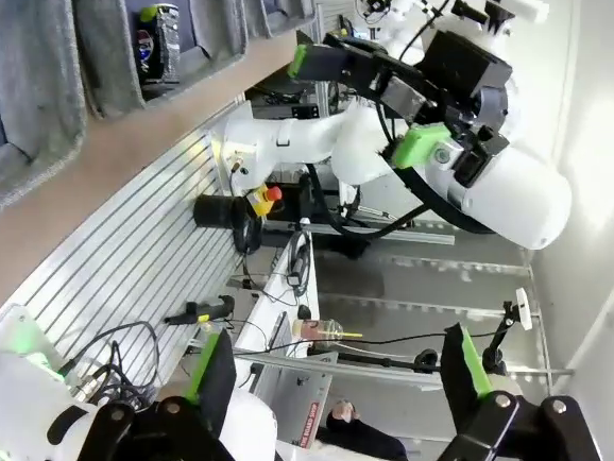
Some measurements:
[request] How far back from the lens is the point at (32, 101)? A rough figure will do.
[reply] Around 1 ft
[request] How far back from the lens is the point at (321, 292)? A rough figure will do.
[reply] Around 12 ft
[request] How far back from the lens is the point at (386, 201)? A rough figure will do.
[reply] Around 13 ft
[request] How far back from the lens is the point at (570, 338)? A rough figure will do.
[reply] Around 8 ft
[request] How far back from the lens is the point at (594, 203)? A rough figure will do.
[reply] Around 7 ft
[request] How far back from the lens is the point at (541, 29)? A rough figure will do.
[reply] Around 8 ft
[request] Q: distance between the point at (321, 292) and the point at (570, 338)? A rough figure will do.
[reply] Around 7 ft
[request] Let me check the distance from the point at (594, 203) to the point at (386, 201). A rough figure will do.
[reply] Around 7 ft
